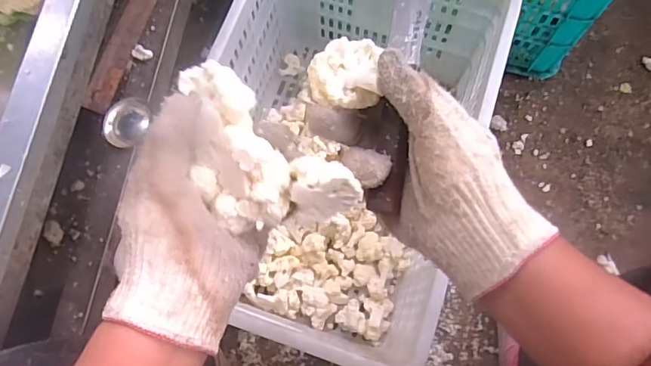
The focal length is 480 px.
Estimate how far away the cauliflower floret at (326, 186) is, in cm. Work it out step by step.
Opposite edges: (289, 191), (363, 191)
Physical size ≈ 4.7 cm
Apparent size = 363 − 289 = 74 px
Distance from the camera = focal length × physical size ÷ apparent size = 480 × 4.7 ÷ 74 = 30.5 cm
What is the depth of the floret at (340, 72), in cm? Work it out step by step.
Opposite edges: (307, 73), (376, 73)
Physical size ≈ 4.5 cm
Apparent size = 376 − 307 = 69 px
Distance from the camera = focal length × physical size ÷ apparent size = 480 × 4.5 ÷ 69 = 31.3 cm
